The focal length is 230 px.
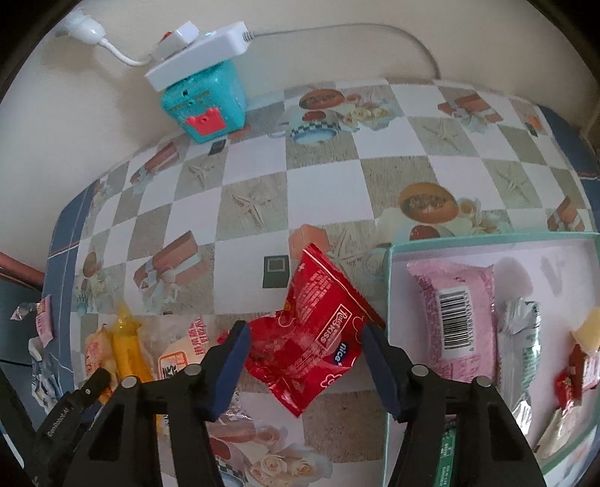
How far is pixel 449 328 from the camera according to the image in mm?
106

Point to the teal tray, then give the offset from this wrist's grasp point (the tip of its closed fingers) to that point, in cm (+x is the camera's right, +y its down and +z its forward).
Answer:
(388, 299), offset (4.6, -1.6, -0.6)

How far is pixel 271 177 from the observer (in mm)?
201

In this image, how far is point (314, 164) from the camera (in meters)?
0.196

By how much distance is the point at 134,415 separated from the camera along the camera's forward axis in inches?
1.76

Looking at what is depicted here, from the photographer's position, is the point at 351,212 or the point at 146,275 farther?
the point at 146,275

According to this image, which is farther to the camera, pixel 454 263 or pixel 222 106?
pixel 222 106

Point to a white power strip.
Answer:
[195, 56]

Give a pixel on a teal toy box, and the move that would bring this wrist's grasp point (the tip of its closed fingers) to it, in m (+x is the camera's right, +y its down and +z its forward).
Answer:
(204, 105), offset (-0.105, -0.203, 0.053)

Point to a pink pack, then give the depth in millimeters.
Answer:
(457, 306), 106 millimeters

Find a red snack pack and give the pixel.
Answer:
(311, 299)

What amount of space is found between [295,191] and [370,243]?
78mm

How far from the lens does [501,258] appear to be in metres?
0.135

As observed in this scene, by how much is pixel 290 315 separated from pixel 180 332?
80 millimetres

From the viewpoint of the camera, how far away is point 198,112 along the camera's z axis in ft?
0.625

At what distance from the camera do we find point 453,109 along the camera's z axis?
0.186 meters

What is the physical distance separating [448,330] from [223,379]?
0.376ft

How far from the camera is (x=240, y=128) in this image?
0.774 feet

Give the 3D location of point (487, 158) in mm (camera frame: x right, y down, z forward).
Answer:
(191, -110, 164)

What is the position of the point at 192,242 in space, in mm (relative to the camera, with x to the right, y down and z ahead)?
(-104, -20, 198)

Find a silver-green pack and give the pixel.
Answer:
[521,337]

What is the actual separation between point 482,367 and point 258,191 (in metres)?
0.218

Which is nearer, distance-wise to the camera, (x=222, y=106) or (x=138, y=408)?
(x=138, y=408)
